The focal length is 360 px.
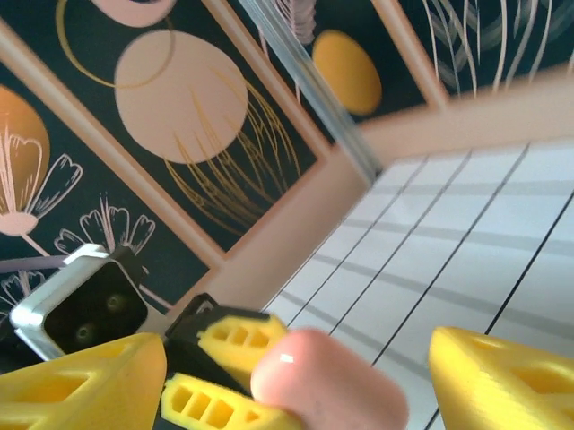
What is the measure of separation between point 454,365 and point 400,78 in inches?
25.76

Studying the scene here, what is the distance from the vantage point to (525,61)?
1.556 feet

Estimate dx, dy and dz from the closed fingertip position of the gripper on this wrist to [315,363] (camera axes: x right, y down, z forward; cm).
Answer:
(0.8, 1.6, 3.0)

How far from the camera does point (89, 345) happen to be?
0.501ft

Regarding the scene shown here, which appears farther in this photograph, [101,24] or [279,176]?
[279,176]

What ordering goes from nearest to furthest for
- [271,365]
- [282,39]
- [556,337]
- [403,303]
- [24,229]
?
[271,365] → [556,337] → [403,303] → [24,229] → [282,39]

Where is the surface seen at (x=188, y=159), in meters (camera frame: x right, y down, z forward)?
(-0.195, -0.117, 0.704)

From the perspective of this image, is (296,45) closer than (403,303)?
No

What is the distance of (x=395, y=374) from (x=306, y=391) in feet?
1.085

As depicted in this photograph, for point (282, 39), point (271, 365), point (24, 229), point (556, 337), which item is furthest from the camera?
point (282, 39)

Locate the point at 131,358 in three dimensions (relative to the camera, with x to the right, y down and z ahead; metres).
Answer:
(-0.034, 0.030, 0.076)

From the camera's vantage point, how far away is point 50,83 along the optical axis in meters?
0.594

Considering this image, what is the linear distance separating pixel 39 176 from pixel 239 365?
60.4cm

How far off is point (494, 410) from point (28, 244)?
0.712 m

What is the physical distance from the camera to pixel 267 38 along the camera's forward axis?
76.0cm

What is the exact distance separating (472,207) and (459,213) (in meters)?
0.020

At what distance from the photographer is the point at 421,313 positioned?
44.8 cm

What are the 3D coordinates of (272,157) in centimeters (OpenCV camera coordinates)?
(-3.2, -13.6, 78.2)

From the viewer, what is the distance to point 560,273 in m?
0.372

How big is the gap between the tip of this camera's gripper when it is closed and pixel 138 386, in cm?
3.8

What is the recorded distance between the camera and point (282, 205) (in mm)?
797

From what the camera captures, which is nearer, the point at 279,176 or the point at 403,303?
the point at 403,303

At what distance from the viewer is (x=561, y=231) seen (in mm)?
407

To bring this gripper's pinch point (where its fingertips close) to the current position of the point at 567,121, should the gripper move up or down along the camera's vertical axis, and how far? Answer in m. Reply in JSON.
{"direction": "up", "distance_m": 0.171}

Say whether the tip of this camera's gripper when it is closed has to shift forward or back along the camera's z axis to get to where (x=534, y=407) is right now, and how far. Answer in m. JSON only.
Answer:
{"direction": "back", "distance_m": 0.038}

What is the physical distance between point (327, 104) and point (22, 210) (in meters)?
0.631

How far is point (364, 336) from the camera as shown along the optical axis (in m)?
0.479
